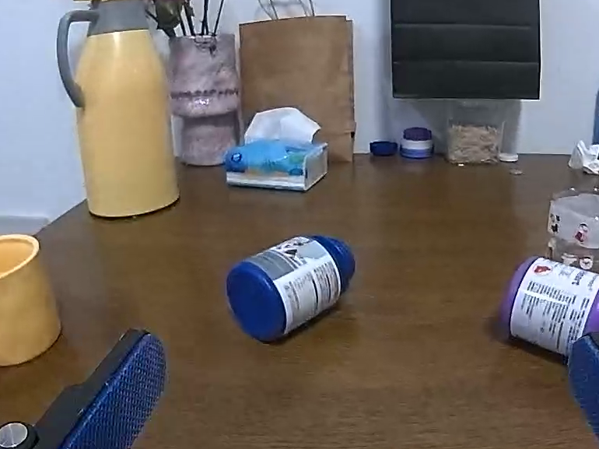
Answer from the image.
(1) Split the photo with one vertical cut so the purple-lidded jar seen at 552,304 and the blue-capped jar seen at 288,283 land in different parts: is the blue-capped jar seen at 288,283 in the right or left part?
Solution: left
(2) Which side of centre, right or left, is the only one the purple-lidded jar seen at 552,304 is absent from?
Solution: left
